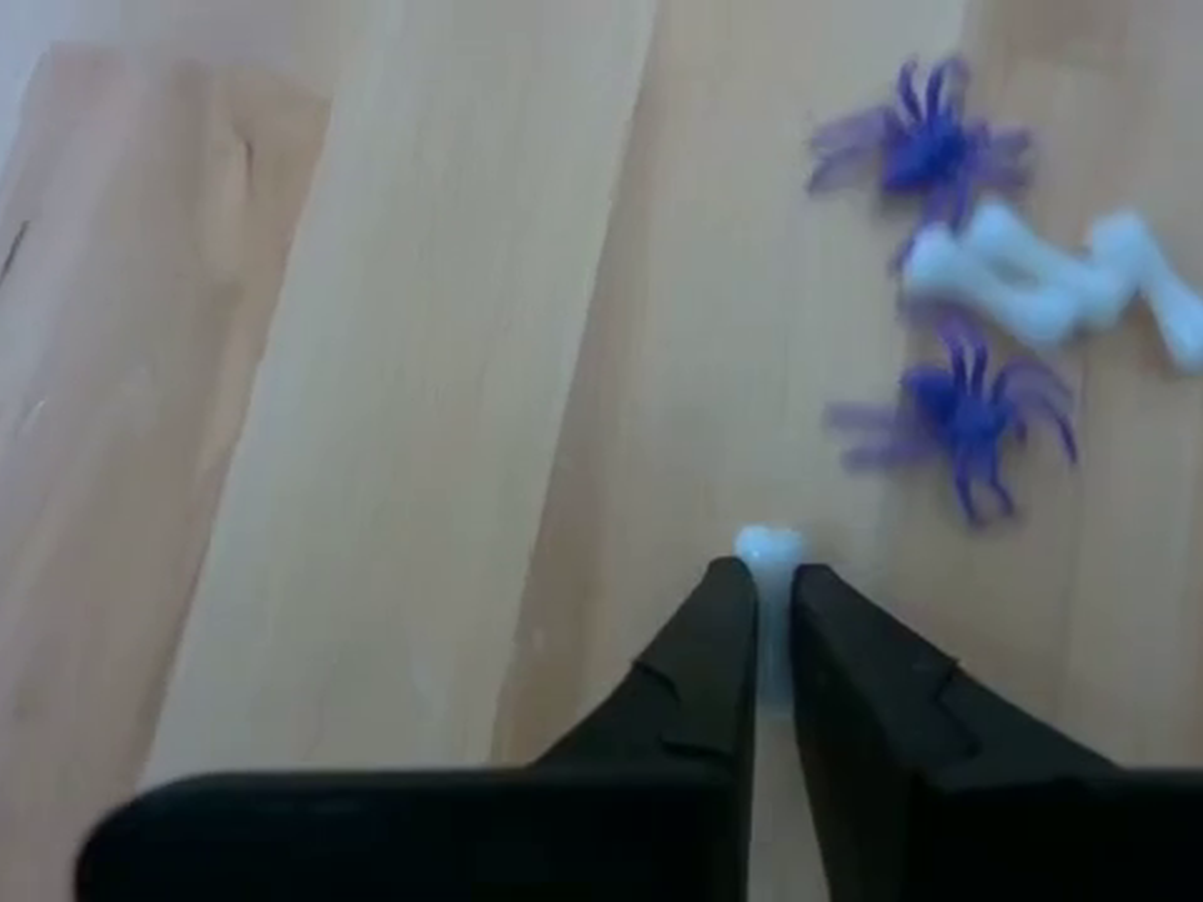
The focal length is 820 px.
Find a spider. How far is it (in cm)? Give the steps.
Location: (951, 161)
Edge pixels: (876, 105), (960, 217)
Size in the image = sqrt((960 - 876)^2 + (217 - 105)^2) = 140 px
True size: about 2.1 cm
Depth = focal length * true size / size in the image = 820 * 2.1 / 140 = 12.3 cm
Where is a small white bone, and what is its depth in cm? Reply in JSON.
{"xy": [1196, 326], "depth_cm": 11.3}
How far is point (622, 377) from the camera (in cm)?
11.4
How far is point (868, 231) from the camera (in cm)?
11.8
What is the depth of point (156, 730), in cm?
10.6
